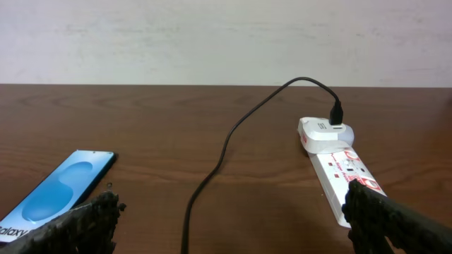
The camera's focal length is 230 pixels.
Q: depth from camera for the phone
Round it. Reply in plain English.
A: From the lens, the phone is about 0.30 metres away.
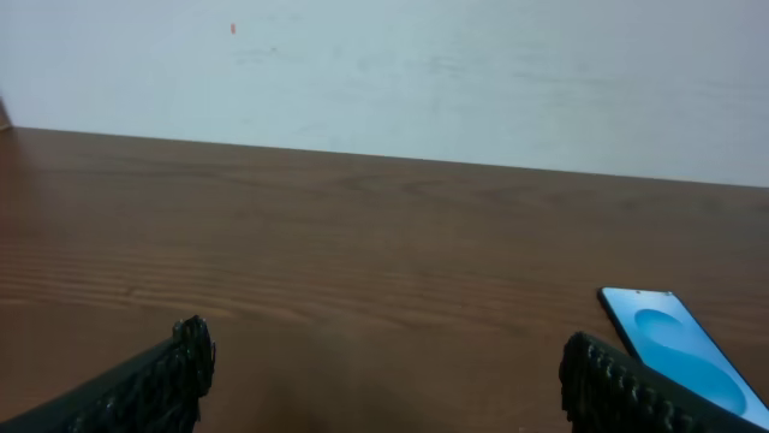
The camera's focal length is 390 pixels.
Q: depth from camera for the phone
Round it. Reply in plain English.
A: From the lens, the phone is about 0.32 metres away.
